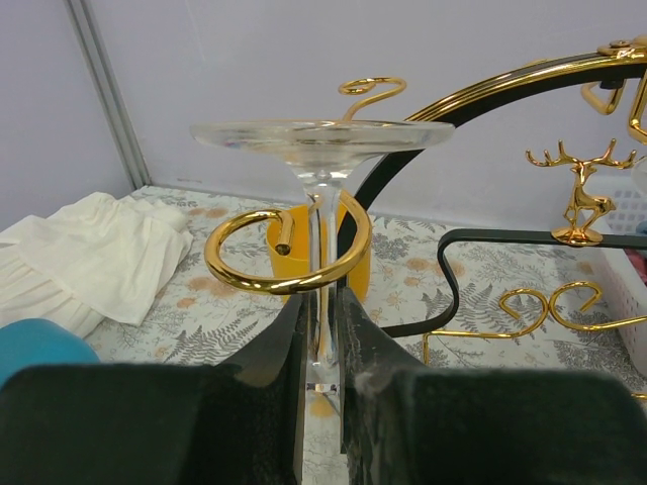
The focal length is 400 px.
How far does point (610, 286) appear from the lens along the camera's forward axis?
40.6cm

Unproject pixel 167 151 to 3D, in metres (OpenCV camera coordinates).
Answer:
(-0.323, -0.194, 0.797)

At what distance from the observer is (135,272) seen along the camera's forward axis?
515 mm

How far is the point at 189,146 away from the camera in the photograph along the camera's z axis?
768mm

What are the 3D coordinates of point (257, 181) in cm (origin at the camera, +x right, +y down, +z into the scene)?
(-13.2, -12.5, 75.2)

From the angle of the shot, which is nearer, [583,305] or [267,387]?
[267,387]

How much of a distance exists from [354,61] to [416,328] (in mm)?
443

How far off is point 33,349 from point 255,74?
490mm

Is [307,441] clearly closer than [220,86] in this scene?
Yes

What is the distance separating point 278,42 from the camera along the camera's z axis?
0.592 metres

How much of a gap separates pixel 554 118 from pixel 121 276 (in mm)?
597

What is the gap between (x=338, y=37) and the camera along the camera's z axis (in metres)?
0.557

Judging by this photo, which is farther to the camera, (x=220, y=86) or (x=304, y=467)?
(x=220, y=86)

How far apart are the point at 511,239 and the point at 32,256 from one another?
0.567 meters

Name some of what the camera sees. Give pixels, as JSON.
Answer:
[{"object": "gold curl", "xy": [273, 282]}, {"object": "inverted glass", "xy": [321, 136]}]

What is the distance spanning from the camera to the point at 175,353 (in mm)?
424

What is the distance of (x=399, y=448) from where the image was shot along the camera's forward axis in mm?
46

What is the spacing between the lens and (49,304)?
0.455 metres
